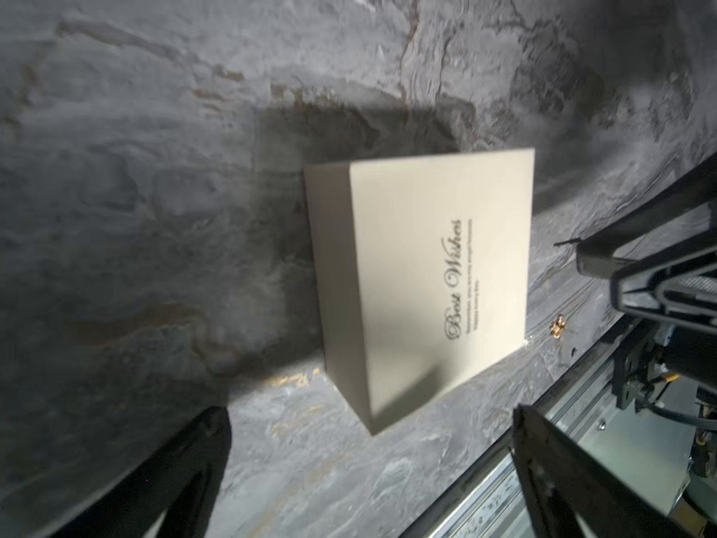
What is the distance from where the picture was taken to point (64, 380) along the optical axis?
8.7 centimetres

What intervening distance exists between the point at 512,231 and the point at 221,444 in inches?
4.65

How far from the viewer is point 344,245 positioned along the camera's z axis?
8.8 cm

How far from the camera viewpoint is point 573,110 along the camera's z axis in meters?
0.17

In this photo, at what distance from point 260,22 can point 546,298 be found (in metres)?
0.21

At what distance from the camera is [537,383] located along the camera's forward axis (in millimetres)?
221

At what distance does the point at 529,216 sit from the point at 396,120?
6.2cm

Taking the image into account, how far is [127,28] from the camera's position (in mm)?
75

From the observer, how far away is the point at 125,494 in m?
0.07

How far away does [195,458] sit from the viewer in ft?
0.27

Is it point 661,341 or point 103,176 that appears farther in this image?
point 661,341

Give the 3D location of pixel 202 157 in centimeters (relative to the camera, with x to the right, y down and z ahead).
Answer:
(-4.6, -3.1, 8.9)

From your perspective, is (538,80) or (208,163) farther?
(538,80)

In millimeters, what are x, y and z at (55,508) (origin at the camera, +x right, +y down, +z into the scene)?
(-86, 64, 93)

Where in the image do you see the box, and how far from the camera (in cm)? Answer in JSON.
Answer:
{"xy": [446, 283], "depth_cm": 9.8}

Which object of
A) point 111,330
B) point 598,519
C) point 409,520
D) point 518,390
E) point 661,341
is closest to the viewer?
point 598,519

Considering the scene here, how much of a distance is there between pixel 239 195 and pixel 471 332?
0.297 feet

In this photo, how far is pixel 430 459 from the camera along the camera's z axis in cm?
17.6
